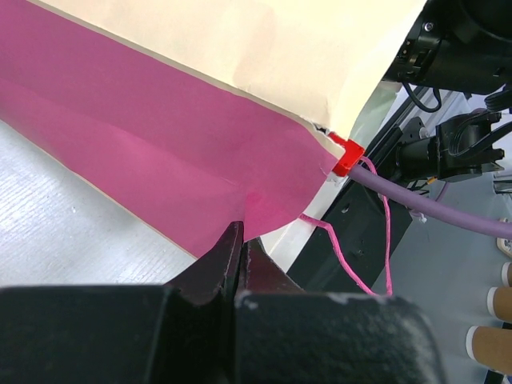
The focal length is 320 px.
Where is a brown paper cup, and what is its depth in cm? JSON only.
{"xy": [488, 344], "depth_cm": 57.0}
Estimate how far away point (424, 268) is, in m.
0.542
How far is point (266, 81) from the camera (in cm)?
9.9
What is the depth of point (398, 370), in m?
0.029
